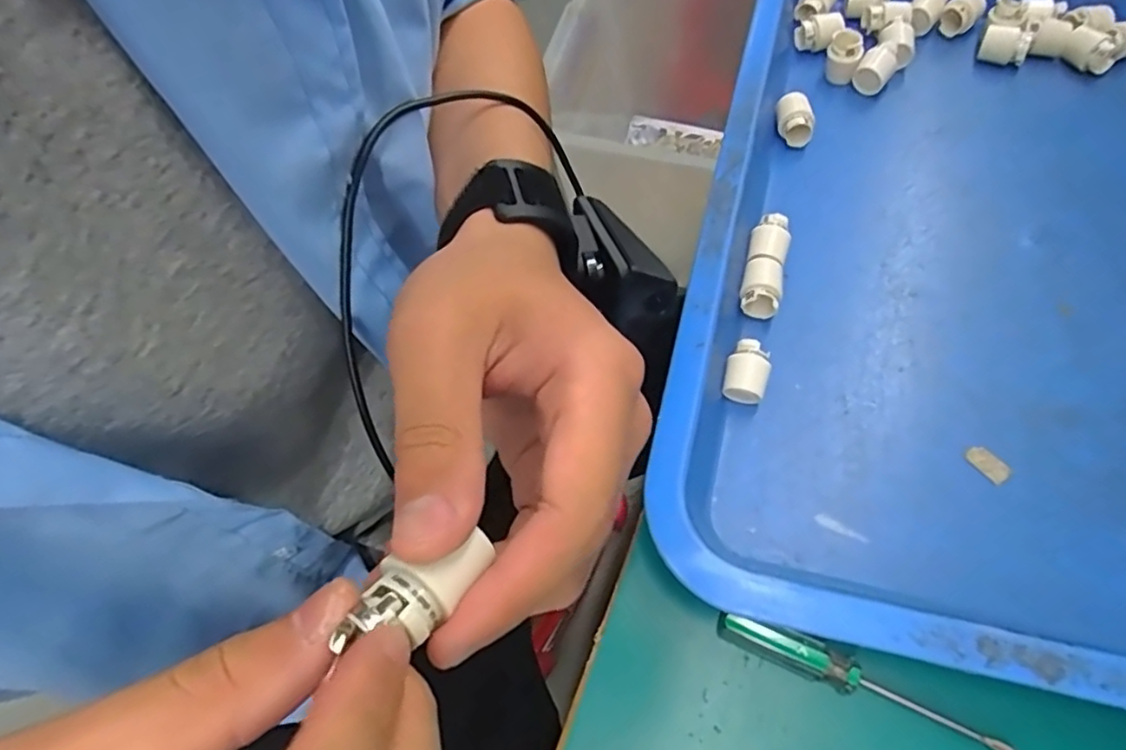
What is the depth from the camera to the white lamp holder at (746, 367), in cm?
30.5
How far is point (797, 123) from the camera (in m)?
0.366
